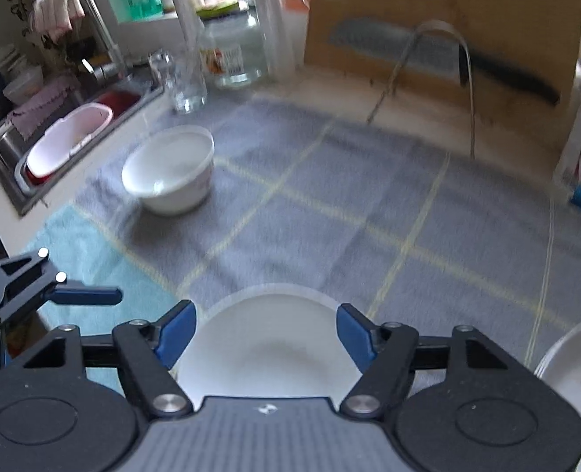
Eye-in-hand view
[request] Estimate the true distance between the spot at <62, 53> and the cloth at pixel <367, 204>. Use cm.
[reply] approx. 116.7 centimetres
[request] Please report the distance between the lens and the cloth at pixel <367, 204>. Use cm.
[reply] approx. 32.8 centimetres
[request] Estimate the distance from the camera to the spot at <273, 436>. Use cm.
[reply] approx. 5.0 centimetres
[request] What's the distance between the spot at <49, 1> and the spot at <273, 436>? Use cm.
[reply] approx. 85.4 centimetres
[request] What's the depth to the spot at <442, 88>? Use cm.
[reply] approx. 33.5 centimetres
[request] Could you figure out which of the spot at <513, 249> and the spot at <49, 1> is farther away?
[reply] the spot at <49, 1>
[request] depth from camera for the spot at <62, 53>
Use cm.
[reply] approx. 80.7 centimetres
